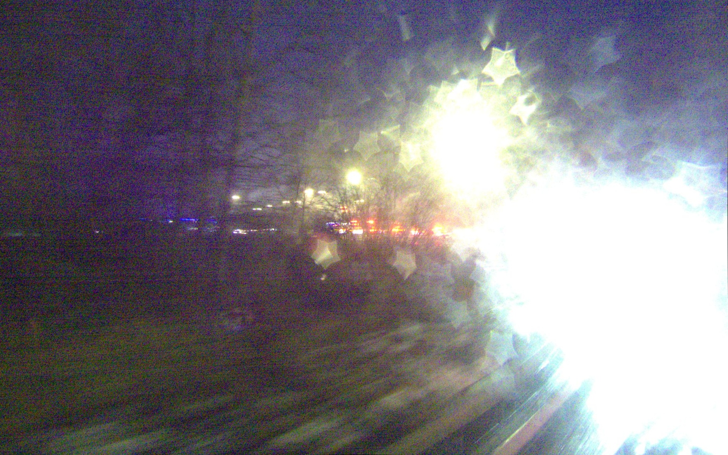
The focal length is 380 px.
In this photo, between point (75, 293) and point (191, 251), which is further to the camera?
point (191, 251)

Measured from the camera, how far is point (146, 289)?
17.2ft

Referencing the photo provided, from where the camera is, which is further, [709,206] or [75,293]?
[709,206]

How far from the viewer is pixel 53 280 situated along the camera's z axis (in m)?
4.02

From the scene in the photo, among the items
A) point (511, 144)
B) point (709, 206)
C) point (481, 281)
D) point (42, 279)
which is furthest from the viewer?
point (709, 206)

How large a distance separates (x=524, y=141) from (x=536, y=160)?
0.44 meters

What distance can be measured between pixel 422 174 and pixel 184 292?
759 cm

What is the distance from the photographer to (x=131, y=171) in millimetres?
5536

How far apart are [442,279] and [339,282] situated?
2.28m

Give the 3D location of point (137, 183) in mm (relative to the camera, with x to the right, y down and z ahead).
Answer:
(-3300, -565, 5600)

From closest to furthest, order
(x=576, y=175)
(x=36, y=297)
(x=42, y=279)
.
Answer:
1. (x=36, y=297)
2. (x=42, y=279)
3. (x=576, y=175)

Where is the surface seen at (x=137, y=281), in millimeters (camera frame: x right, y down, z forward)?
(-2660, 676, 4521)

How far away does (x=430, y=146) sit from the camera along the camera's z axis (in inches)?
458

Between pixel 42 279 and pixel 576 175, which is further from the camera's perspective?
pixel 576 175

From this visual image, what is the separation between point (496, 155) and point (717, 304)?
4.81m

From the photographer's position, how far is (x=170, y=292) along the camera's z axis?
11.8 metres

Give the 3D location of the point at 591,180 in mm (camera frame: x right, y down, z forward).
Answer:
(32435, -5767, 52529)

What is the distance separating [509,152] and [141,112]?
6.55 m

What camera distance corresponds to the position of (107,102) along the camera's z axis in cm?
418

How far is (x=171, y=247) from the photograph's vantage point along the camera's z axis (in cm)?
529

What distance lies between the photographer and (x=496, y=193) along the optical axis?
232ft

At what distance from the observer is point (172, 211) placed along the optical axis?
4918 mm

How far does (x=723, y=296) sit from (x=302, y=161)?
910cm
